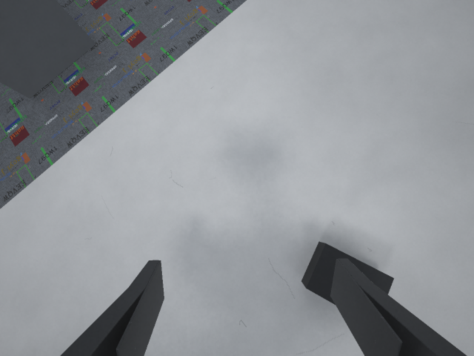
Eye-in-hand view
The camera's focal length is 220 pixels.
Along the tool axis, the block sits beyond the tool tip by 33 mm.
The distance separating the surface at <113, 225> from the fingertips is 138 mm.
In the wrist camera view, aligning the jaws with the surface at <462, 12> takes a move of 193 mm to the right and 158 mm up.
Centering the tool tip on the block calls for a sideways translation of 52 mm to the right.
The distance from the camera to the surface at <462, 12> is 186 mm.
